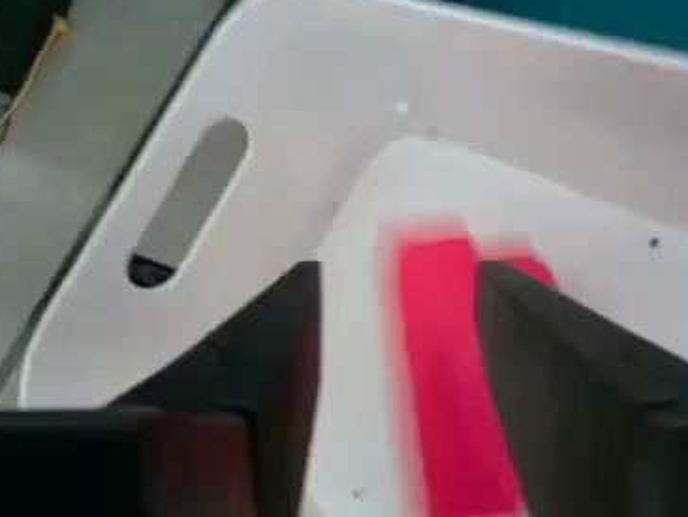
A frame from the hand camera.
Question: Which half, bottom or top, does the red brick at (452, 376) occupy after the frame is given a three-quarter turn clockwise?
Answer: top

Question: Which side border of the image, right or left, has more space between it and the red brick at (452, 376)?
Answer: left

